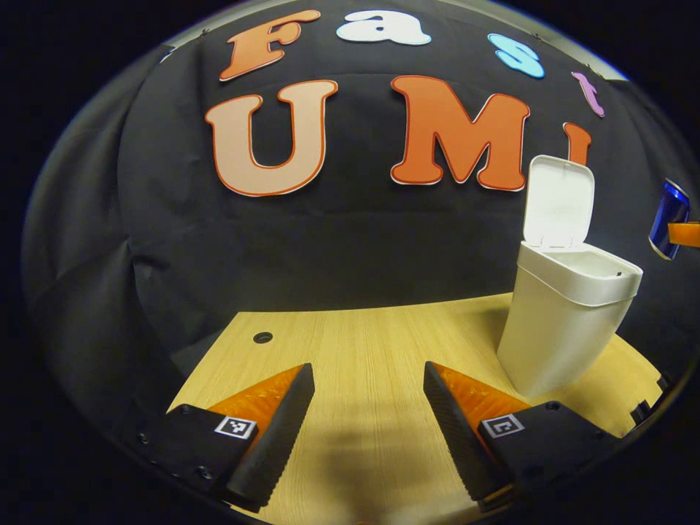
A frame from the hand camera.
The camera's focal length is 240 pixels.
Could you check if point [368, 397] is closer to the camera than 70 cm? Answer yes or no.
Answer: yes
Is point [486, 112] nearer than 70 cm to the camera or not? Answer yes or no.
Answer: yes
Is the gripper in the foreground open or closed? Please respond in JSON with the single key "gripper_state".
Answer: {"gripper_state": "open"}
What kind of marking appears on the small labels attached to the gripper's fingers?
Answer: Black-and-white square fiducial markers
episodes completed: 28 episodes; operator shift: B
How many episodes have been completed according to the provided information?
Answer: A total of 28 episodes have been completed.
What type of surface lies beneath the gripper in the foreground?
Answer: The surface is a light-coloured tabletop with a wood-grain finish.
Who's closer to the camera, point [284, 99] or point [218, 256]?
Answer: point [284, 99]
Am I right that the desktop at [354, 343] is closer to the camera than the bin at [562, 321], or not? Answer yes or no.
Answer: no
